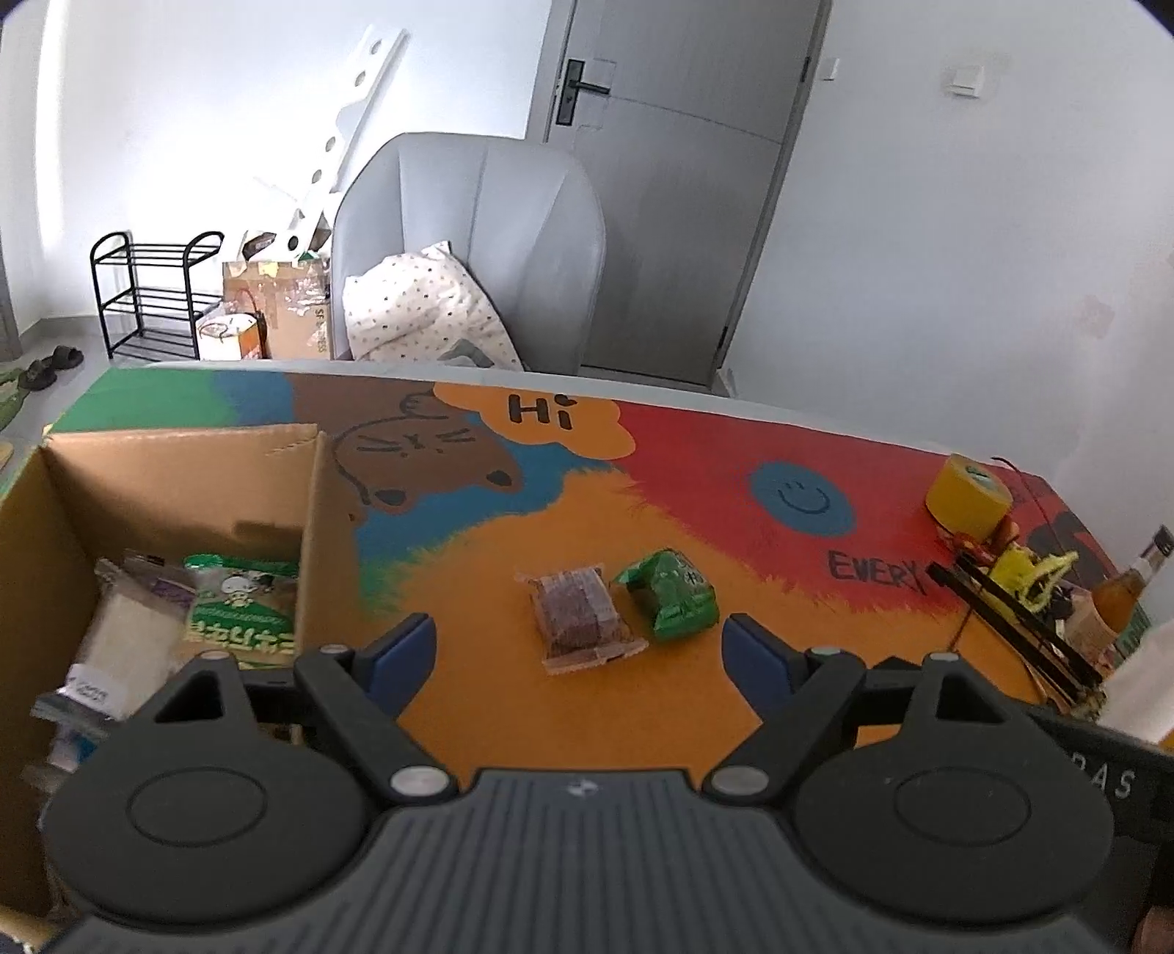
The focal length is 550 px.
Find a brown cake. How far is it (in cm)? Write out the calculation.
Location: (584, 613)
Edges: (579, 569), (597, 665)
Apparent size = sqrt((597 - 579)^2 + (665 - 569)^2) = 98 px
Actual size: about 5.0 cm
Depth = focal length * actual size / apparent size = 550 * 5.0 / 98 = 28.1 cm
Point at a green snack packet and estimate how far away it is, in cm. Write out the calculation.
Location: (670, 596)
Edges: (645, 556), (697, 634)
Apparent size = sqrt((697 - 645)^2 + (634 - 556)^2) = 94 px
Actual size: about 5.1 cm
Depth = focal length * actual size / apparent size = 550 * 5.1 / 94 = 29.8 cm
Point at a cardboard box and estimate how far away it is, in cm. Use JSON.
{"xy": [177, 470], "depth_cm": 19.5}
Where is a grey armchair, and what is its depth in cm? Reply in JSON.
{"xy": [478, 250], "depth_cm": 90.9}
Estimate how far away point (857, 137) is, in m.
1.14
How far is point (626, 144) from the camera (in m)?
1.53
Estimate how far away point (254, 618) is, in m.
0.18
